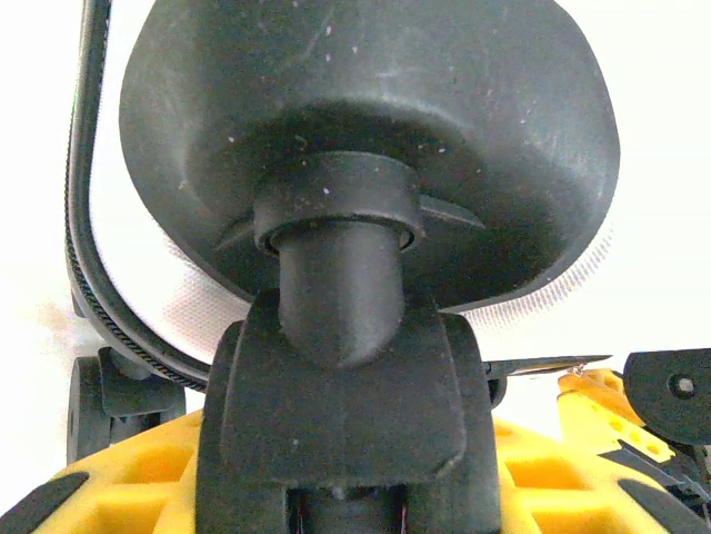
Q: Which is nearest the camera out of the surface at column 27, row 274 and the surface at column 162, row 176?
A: The surface at column 162, row 176 is closer.
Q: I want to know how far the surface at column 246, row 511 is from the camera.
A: The surface at column 246, row 511 sits about 0.057 metres away.
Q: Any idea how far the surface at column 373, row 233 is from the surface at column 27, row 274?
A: Roughly 0.222 metres in a straight line.
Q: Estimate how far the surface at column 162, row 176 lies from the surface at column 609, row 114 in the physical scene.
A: The distance is about 0.069 metres.
